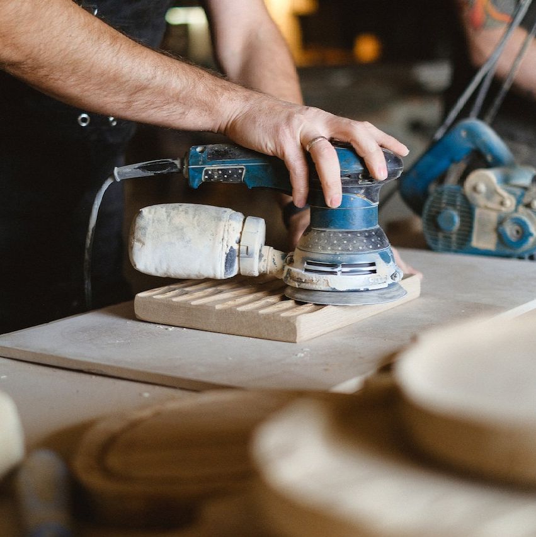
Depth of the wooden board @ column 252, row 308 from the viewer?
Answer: Depth: 43.4 inches.
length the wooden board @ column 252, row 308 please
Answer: Roughly 11.4 inches at its longest.
